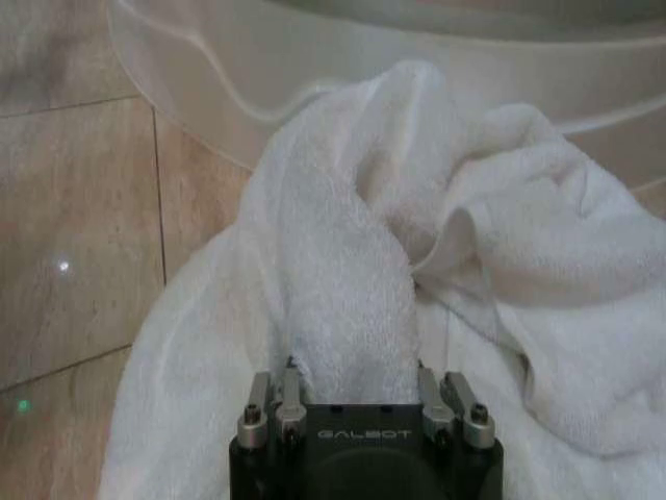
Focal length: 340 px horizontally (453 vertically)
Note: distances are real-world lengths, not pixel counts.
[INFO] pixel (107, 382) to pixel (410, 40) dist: 0.322 meters
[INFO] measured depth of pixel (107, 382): 0.260 meters
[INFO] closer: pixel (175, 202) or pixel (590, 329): pixel (590, 329)
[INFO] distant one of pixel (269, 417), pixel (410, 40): pixel (410, 40)
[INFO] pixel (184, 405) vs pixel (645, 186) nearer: pixel (184, 405)
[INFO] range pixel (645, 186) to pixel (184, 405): 0.504 meters
